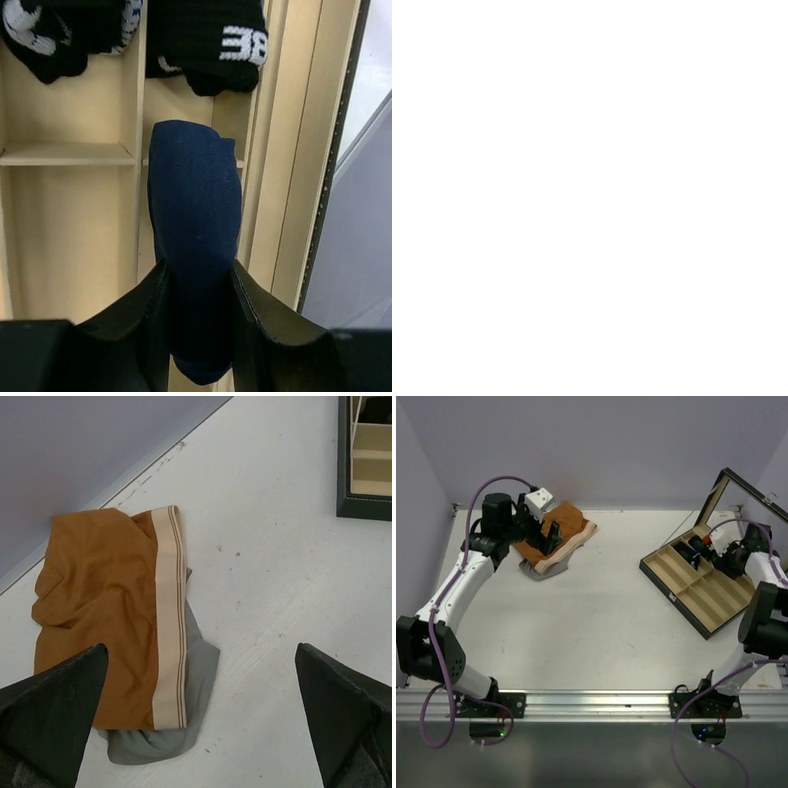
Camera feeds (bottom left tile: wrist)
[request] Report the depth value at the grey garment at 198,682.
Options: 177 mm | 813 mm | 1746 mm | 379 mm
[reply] 379 mm
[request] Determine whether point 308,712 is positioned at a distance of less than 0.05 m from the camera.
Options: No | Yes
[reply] No
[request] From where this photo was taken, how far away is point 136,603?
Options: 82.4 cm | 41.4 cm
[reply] 41.4 cm
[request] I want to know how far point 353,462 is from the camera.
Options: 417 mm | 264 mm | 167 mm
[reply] 417 mm
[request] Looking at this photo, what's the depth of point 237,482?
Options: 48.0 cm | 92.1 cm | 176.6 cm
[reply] 48.0 cm
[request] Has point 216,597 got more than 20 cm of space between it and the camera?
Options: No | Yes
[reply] Yes
